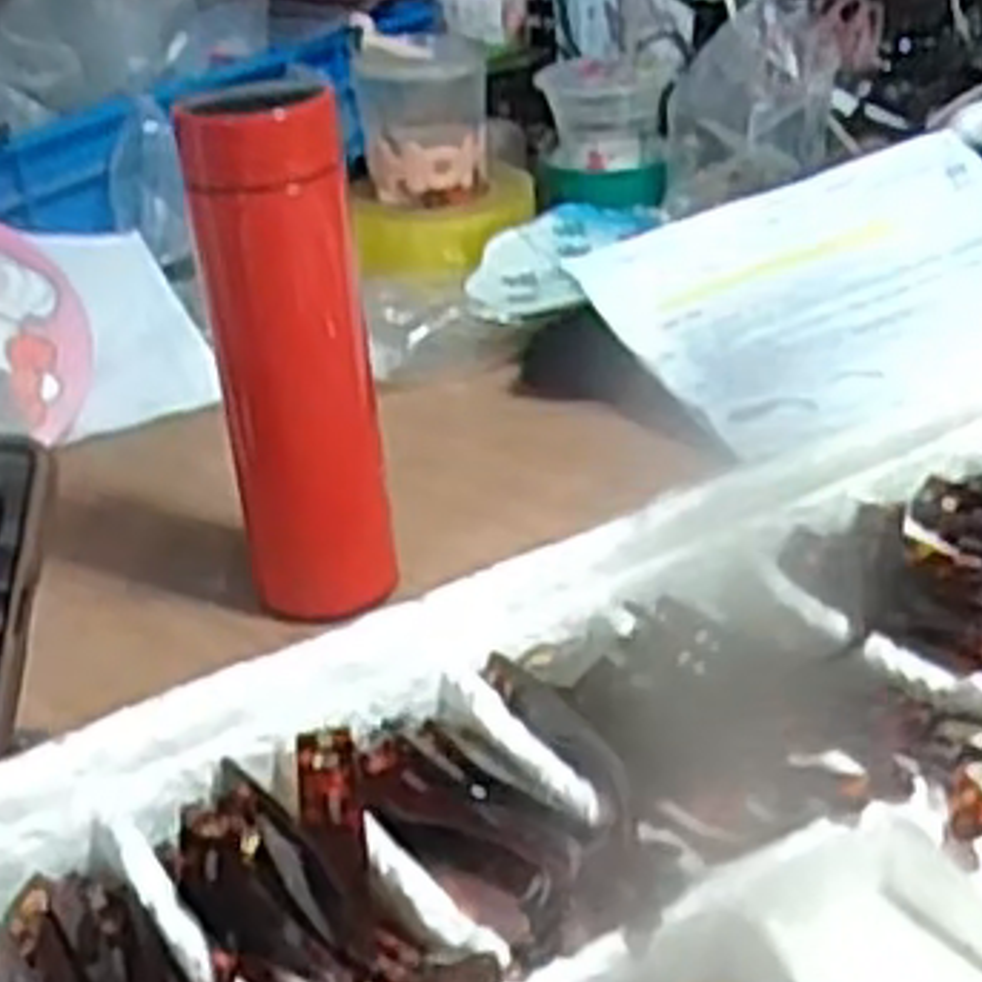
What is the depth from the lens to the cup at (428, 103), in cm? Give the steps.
Opposite edges: (419, 35), (419, 206)
Actual span across the view ≈ 11.0 cm
Span in the image = 206 - 35 = 171 px
Focal length ≈ 1640 px
Distance = focal length * actual span / span in the image = 1640 * 11.0 / 171 = 105.5 cm
